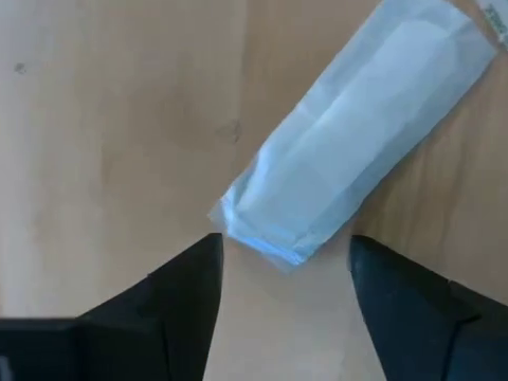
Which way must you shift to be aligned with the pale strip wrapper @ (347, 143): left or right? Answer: right
